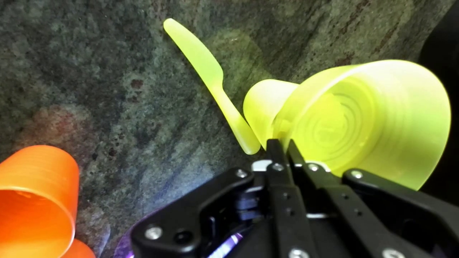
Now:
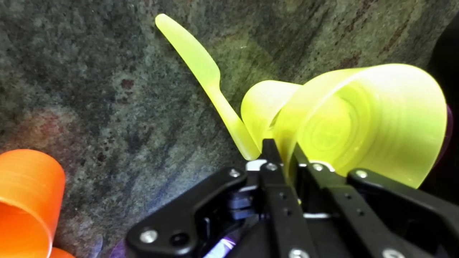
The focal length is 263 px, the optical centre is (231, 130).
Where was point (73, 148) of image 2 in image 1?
[86, 144]
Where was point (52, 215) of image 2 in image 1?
[73, 205]
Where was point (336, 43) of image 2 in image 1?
[330, 44]
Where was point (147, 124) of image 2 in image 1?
[154, 121]
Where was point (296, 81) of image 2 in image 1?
[293, 80]
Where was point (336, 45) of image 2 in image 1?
[331, 46]
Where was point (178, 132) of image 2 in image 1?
[183, 128]
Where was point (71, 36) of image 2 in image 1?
[85, 39]
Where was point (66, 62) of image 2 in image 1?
[80, 64]
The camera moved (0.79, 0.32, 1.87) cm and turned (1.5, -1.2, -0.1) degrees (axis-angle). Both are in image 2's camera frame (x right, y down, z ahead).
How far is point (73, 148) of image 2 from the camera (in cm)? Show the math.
Same point in image 1: (86, 144)
Lens distortion: small
With the camera's turn undone = (86, 144) rotated by (-1.5, 1.2, 0.1) degrees = (93, 150)
Parallax in x = 93 - 73 = 20 px
Pixels from centre = 93 - 231 = -138 px
Depth = (focal length * move right - pixels from centre * move ahead) / parallax = (263 * 0.79 - (-138) * 1.87) / 20 = (207.77 - (-258.06)) / 20 = 465.83 / 20 = 23.3 cm
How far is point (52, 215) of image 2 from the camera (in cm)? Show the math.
Same point in image 1: (73, 205)
Lens distortion: small
With the camera's turn undone = (73, 205) rotated by (-1.5, 1.2, 0.1) degrees = (79, 211)
Parallax in x = 79 - 52 = 27 px
Pixels from centre = 79 - 231 = -152 px
Depth = (focal length * move right - pixels from centre * move ahead) / parallax = (263 * 0.79 - (-152) * 1.87) / 27 = (207.77 - (-284.24)) / 27 = 492.01 / 27 = 18.2 cm
